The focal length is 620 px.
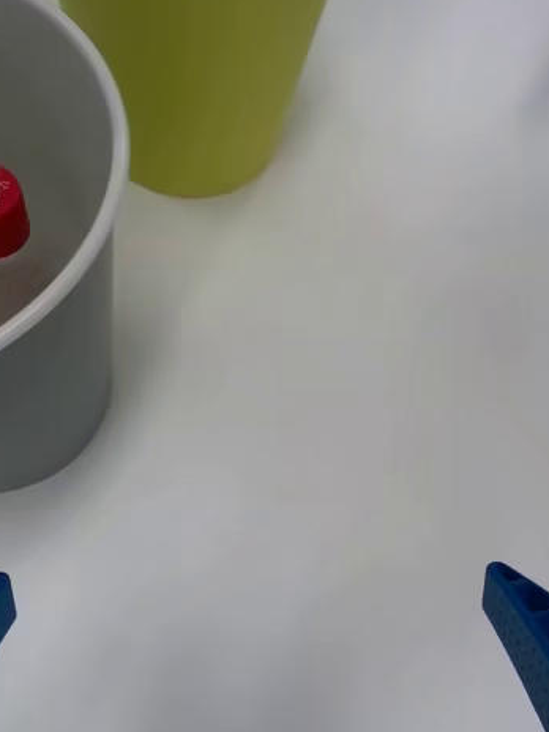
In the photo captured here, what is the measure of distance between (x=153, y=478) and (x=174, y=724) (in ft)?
0.495

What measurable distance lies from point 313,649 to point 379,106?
0.451 metres

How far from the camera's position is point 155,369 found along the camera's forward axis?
1.444ft

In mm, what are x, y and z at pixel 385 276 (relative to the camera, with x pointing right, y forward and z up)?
(86, 493, 69)

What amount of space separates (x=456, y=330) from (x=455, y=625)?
21.5cm

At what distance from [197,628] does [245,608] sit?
3.2 cm

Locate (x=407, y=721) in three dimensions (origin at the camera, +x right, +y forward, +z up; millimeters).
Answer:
(82, 366, -218)

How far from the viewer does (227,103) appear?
0.418 meters

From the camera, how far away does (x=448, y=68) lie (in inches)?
23.34

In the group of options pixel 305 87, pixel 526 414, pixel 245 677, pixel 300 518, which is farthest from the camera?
pixel 305 87

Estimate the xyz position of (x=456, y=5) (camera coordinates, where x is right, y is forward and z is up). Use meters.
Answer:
(0.176, 0.628, 0.348)

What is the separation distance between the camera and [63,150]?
1.005ft

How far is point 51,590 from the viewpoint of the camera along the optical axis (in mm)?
372

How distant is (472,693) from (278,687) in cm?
12.3

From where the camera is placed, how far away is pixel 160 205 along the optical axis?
497 millimetres

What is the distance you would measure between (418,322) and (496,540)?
0.169 metres

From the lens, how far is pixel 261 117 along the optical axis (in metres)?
0.453

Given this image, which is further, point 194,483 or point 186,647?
point 194,483

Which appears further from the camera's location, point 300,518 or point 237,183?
point 237,183

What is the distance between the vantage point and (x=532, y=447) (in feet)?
1.474

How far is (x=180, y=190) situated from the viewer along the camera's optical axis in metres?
0.492

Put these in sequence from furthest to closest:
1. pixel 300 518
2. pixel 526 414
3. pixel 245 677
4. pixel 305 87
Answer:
pixel 305 87, pixel 526 414, pixel 300 518, pixel 245 677
